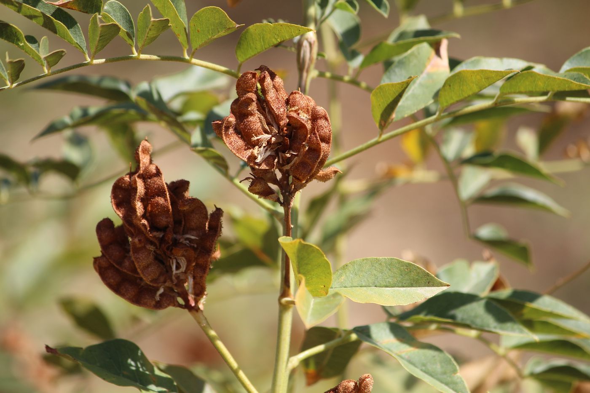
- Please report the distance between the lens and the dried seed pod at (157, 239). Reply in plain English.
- The scene depth at the dried seed pod at (157, 239) is 21.7 centimetres.
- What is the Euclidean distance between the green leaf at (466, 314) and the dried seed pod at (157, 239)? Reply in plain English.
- The distance separating the green leaf at (466, 314) and the dried seed pod at (157, 239) is roughly 8.7 centimetres.
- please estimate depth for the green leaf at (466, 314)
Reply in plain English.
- Seen from the camera, the green leaf at (466, 314) lies at a depth of 24.2 centimetres.
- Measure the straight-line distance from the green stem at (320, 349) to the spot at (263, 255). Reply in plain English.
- As the crow flies, the green stem at (320, 349) to the spot at (263, 255) is 8.8 centimetres.
